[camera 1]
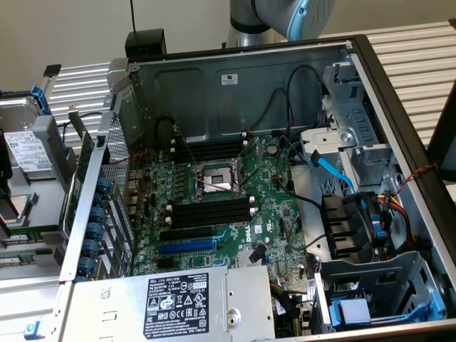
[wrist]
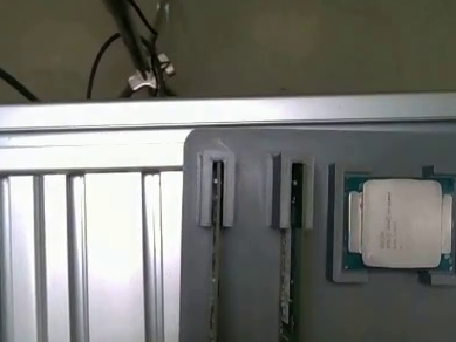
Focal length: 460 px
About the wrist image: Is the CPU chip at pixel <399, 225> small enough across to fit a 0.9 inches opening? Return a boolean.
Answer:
False
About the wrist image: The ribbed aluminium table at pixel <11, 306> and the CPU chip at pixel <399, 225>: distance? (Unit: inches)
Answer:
7.9 inches
